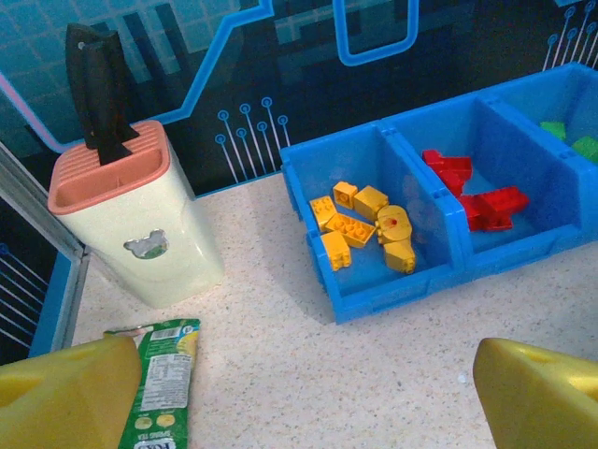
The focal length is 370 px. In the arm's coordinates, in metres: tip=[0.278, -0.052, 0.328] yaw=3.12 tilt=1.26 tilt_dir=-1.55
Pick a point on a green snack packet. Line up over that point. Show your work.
Green snack packet: at (161, 383)
Going straight down, the gripper lands: below the picture
Error right in the picture: about -0.206 m
Error up in the picture: about 0.115 m
Picture right, in the arm's axes = (cos(yaw), sin(yaw)) = (cos(3.12), sin(3.12)) = (-1.000, 0.022)
Picture up, in the arm's axes = (-sin(yaw), cos(yaw)) = (-0.022, -1.000)
Move = error right * picture right + error up * picture up = -0.206 * (-1.000, 0.022) + 0.115 * (-0.022, -1.000) = (0.203, -0.120) m
Target = tip + move = (0.278, -0.052) + (0.203, -0.120) = (0.481, -0.172) m
Distance to move = sqrt(0.203^2 + (-0.120)^2) = 0.236 m
Already lined up (within 0.02 m)? 0.236 >= 0.02, so no
